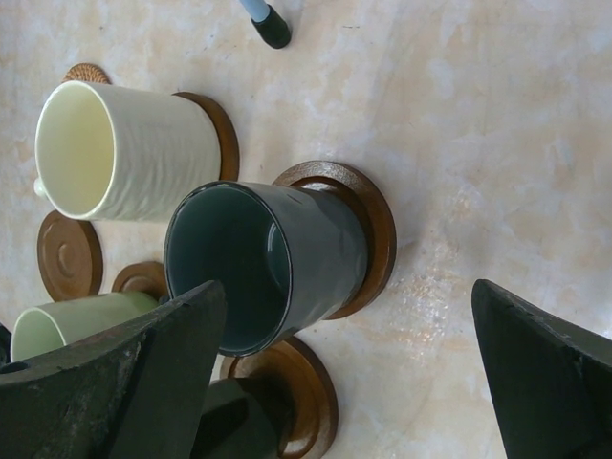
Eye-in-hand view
<question>In the left-right direction, how far is the grooved brown coaster at (x=70, y=252) from the fingers?</question>
<answer>left 30.8 cm</answer>
<question>By how much, and which way, is the dark green-grey cup off to the side of the gripper?</question>
<answer>left 5.9 cm</answer>
<question>Determine if the end effector, advanced 9 cm along its pointing direction, would still be short of the grooved brown coaster at (x=70, y=252).</question>
<answer>yes</answer>
<question>how far forward along the gripper's axis is the dark green-grey cup relative to the finger tips</question>
<answer>10.1 cm</answer>
